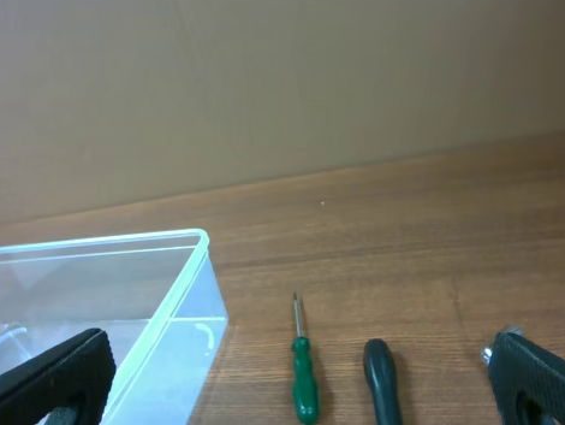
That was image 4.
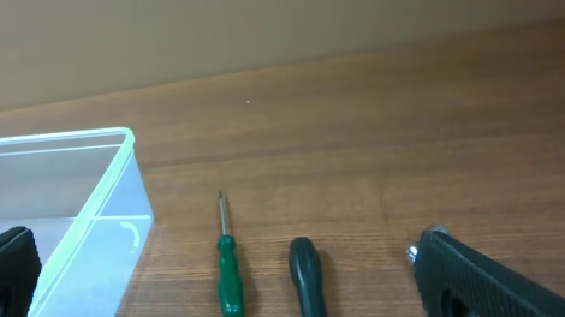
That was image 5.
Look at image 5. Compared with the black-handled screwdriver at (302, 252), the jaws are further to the left in the image.
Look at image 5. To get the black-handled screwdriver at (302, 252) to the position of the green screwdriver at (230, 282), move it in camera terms 0.05 m left, 0.02 m down and 0.01 m back.
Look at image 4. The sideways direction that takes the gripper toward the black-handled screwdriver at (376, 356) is right.
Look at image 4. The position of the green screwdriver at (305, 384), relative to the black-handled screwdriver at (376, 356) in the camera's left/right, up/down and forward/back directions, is 0.05 m left, 0.02 m down and 0.01 m back.
